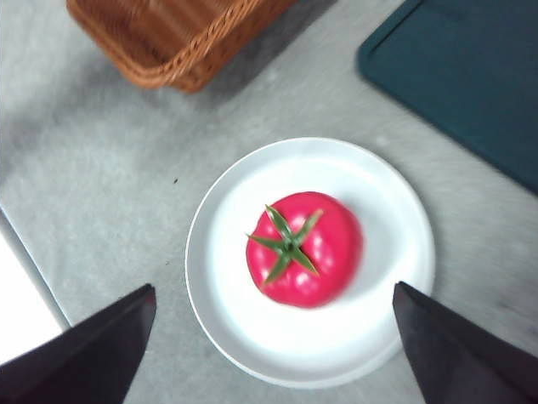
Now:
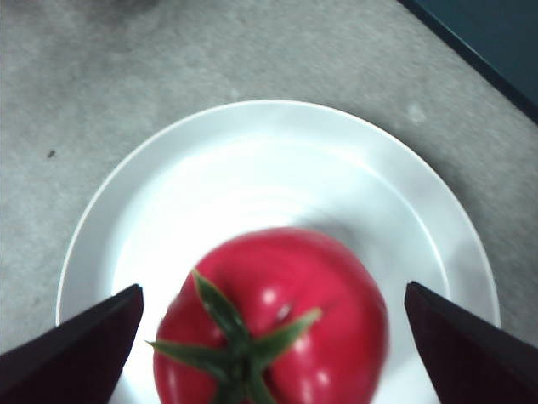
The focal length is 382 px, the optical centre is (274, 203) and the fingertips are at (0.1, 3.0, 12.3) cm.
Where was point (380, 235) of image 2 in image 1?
[366, 205]
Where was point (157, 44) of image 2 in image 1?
[235, 118]
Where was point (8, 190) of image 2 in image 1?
[151, 202]
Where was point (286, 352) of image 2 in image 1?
[308, 235]
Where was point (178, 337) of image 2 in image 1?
[261, 237]
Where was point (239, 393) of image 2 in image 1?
[288, 257]
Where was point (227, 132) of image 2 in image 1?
[276, 157]
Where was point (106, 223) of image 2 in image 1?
[210, 212]
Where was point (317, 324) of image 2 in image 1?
[321, 218]
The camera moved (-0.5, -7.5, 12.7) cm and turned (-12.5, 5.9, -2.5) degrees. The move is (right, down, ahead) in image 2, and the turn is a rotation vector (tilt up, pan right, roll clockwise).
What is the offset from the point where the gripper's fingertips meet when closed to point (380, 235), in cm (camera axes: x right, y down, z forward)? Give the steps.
In image 1: (366, 205)
Lens distortion: small
Without the rotation = (366, 205) rotated by (12.5, -5.9, 2.5) degrees = (328, 124)
Disparity in y = 124 - 235 = -111 px
Pixels from centre = 124 - 203 = -79 px
Depth = (focal length * move down - pixels from centre * move ahead) / disparity = (382 * (-7.5) - (-79) * 12.7) / (-111) = (-2865 - (-1003.3)) / (-111) = -1861.7 / (-111) = 16.8 cm
Right of the camera = (x - centre x) * depth / focal length = (380 - 274) * 16.8 / 382 = 4.7 cm
Down from the camera = (y - centre y) * depth / focal length = (235 - 203) * 16.8 / 382 = 1.4 cm
From the fingertips = (right, down, depth) - fingertips = (4.7, 1.4, 16.8) - (0.1, 3.0, 12.3) = (4.6, -1.6, 4.5) cm
Between the fingers? no
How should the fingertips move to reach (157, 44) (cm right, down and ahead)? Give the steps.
In image 1: (235, 118)
Lens distortion: small
Without the rotation = (235, 118) rotated by (12.5, -5.9, 2.5) degrees = (196, 19)
Disparity in x = 196 - 157 = 39 px
Pixels from centre = 196 - 274 = -78 px
Depth = (focal length * move right - pixels from centre * move ahead) / disparity = (382 * (-0.5) - (-78) * 12.7) / 39 = (-191 - (-990.6)) / 39 = 799.6 / 39 = 20.5 cm
Right of the camera: about -6.2 cm
Down from the camera: about -8.4 cm
From the fingertips = (right, down, depth) - fingertips = (-6.2, -8.4, 20.5) - (0.1, 3.0, 12.3) = (-6.3, -11.4, 8.2) cm
Between the fingers? no
